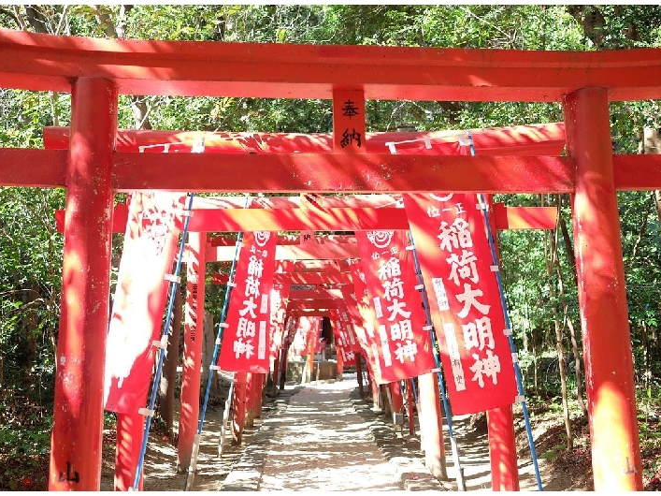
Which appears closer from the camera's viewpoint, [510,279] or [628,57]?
[628,57]

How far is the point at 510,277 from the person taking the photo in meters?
13.1

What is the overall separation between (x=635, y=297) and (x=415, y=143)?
3850 millimetres

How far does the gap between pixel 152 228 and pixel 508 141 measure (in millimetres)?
3392

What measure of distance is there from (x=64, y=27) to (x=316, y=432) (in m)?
10.6

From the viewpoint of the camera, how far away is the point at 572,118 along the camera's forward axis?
488 centimetres

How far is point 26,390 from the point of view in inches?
404

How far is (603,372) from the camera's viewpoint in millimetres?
4550

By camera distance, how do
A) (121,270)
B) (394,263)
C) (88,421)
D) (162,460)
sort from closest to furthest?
1. (88,421)
2. (121,270)
3. (394,263)
4. (162,460)

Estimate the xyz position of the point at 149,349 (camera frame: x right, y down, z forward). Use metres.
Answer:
(-1.50, 0.84, 5.65)

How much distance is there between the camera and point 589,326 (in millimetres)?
4643

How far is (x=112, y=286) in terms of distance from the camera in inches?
456

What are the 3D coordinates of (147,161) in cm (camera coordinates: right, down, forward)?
(-122, -57, 455)

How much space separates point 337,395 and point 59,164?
24.3 meters

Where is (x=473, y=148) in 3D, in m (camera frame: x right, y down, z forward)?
(1.18, -0.82, 5.64)

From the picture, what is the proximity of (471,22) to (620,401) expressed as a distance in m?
6.49

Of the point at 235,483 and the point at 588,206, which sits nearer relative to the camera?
the point at 588,206

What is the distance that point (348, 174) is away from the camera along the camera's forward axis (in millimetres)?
4629

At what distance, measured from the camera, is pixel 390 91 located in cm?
484

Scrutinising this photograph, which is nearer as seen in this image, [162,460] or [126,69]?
[126,69]

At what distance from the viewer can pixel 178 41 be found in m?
4.47

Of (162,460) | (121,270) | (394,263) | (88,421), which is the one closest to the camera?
(88,421)

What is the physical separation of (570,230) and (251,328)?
25.2 feet
